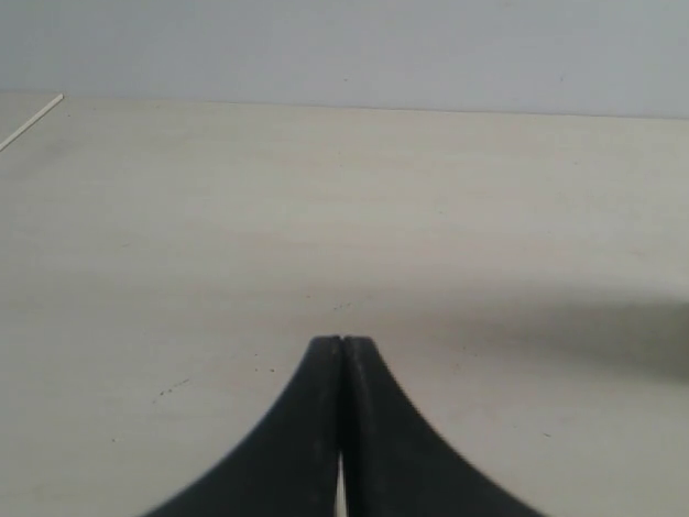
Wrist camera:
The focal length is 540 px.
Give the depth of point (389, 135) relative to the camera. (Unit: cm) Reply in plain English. The range from the camera to point (389, 135) is 60.2 centimeters.
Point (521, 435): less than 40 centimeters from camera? Yes.
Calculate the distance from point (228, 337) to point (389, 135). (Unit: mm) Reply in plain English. The Euclidean distance from point (228, 337) to point (389, 135) measures 332 millimeters.
